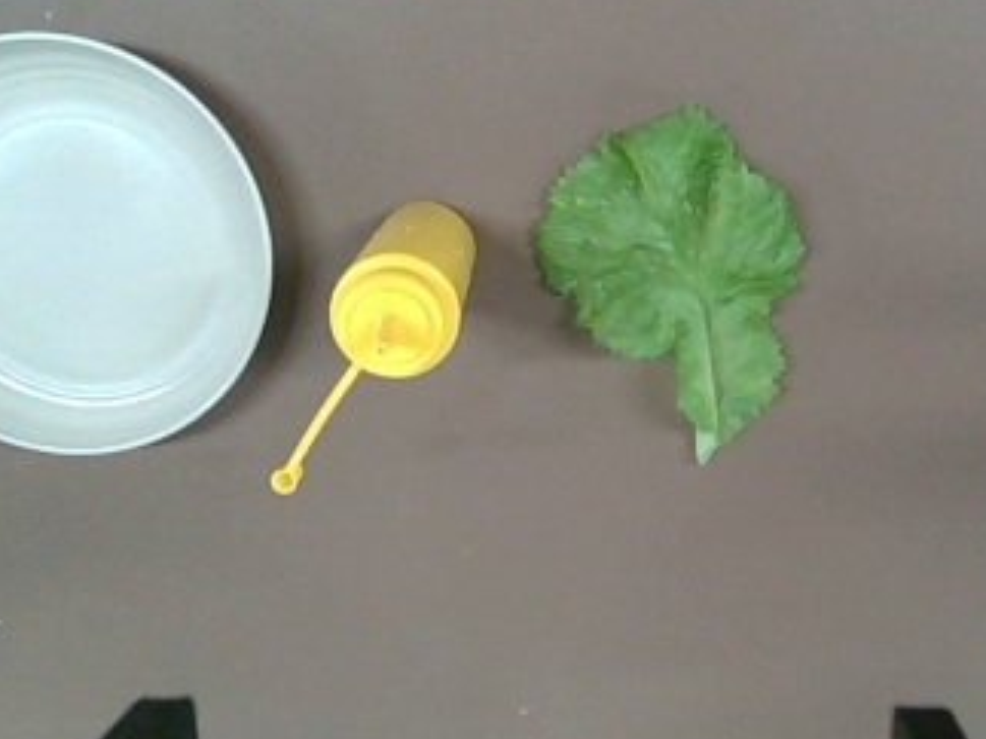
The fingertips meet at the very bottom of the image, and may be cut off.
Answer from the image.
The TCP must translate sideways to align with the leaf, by 3.1 centimeters to the right.
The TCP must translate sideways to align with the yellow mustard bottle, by 7.0 centimeters to the left.
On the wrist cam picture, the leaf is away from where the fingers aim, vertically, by 4.2 centimeters up.
